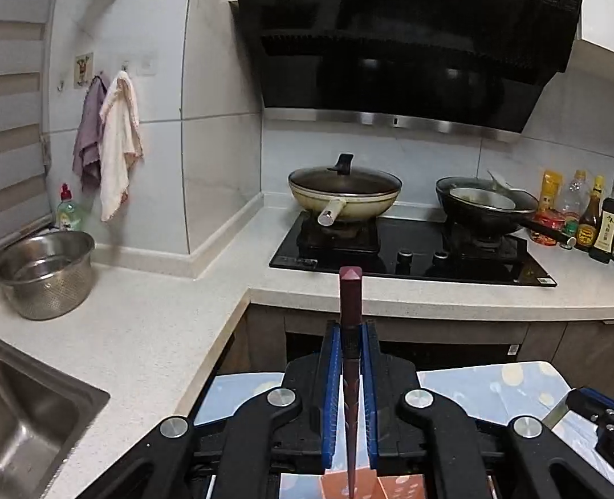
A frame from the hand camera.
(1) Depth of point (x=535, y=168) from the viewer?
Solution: The depth is 1093 mm.
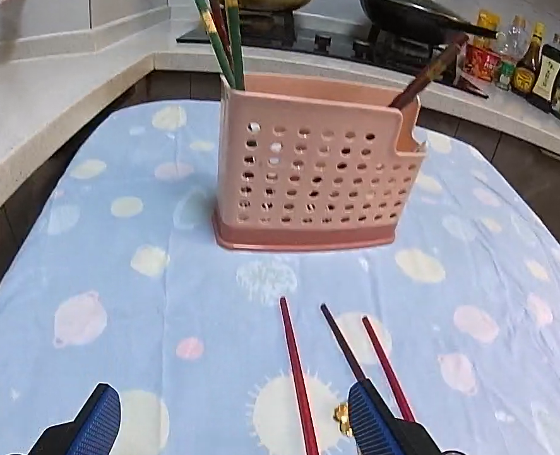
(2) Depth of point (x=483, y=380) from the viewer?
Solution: The depth is 273 mm.
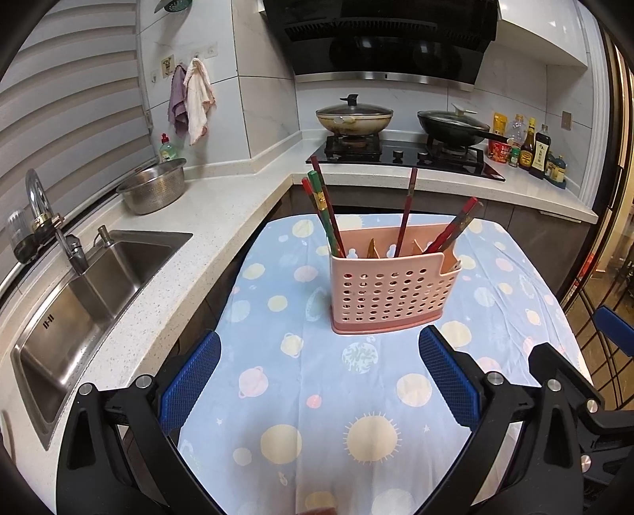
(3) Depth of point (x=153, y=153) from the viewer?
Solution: The depth is 805 mm.
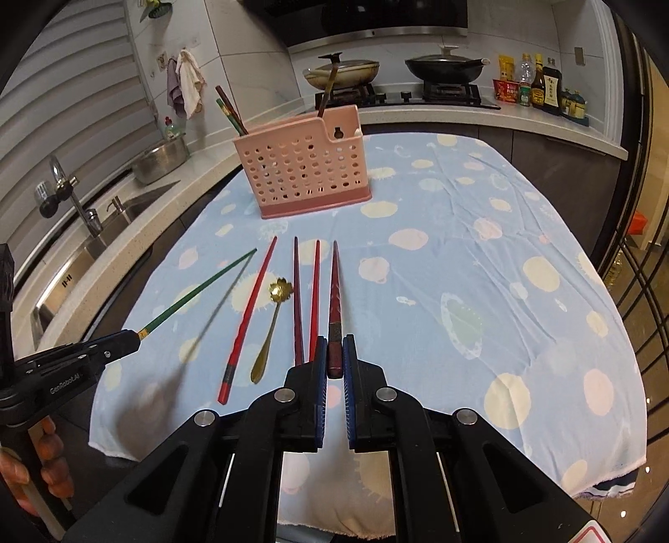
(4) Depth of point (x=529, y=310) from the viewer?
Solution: The depth is 204 mm.
